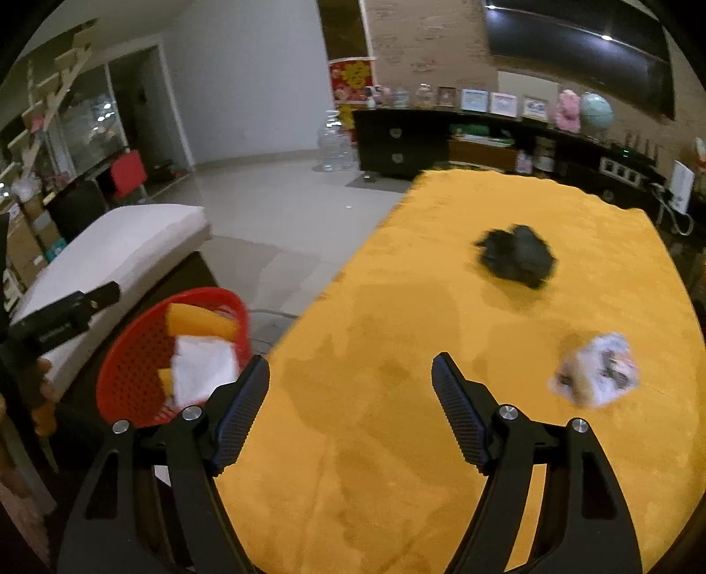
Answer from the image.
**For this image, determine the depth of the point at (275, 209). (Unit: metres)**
The depth is 1.409 metres.

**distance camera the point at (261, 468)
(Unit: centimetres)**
Roughly 15.3 centimetres.

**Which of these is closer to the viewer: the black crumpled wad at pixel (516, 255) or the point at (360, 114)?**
The black crumpled wad at pixel (516, 255) is closest.

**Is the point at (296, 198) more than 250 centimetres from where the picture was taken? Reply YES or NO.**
NO

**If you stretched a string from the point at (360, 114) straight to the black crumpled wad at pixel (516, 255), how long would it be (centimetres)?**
Roughly 132.1 centimetres.

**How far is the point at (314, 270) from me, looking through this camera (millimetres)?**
About 953 millimetres from the camera.

